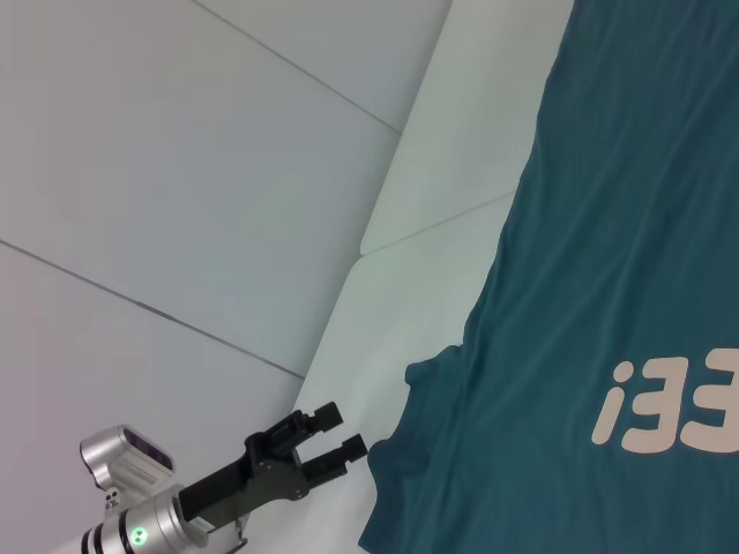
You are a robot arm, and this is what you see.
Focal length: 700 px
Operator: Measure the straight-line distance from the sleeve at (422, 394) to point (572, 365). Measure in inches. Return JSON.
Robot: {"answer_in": 7.0}
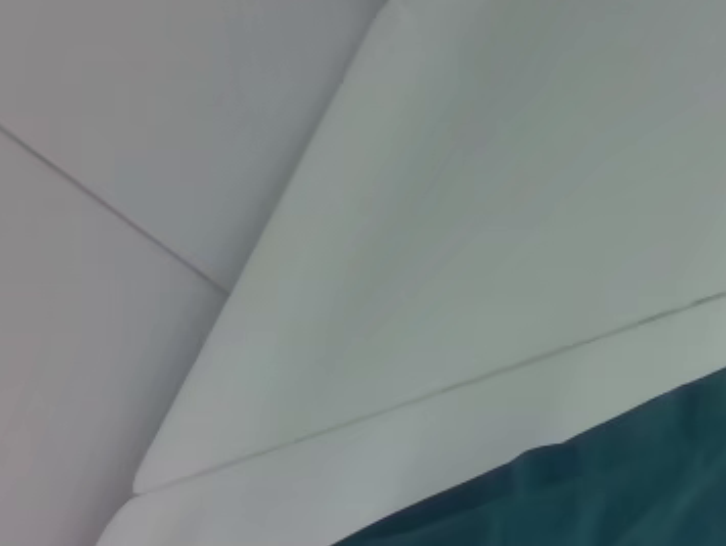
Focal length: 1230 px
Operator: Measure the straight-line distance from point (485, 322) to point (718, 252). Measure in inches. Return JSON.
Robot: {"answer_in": 6.6}
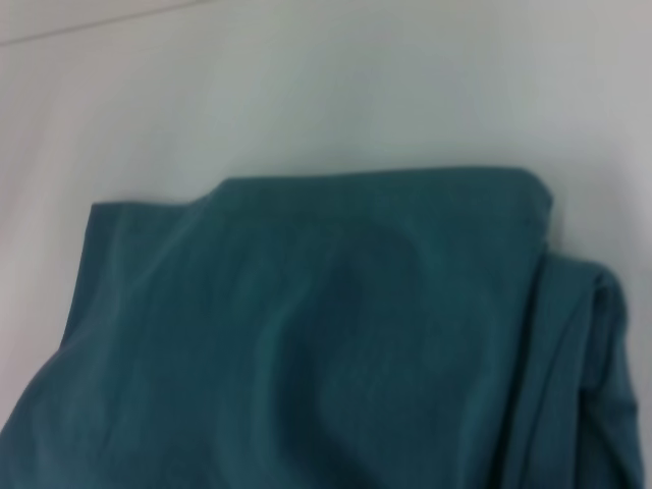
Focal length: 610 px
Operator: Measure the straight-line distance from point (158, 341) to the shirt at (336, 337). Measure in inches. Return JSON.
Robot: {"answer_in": 3.5}
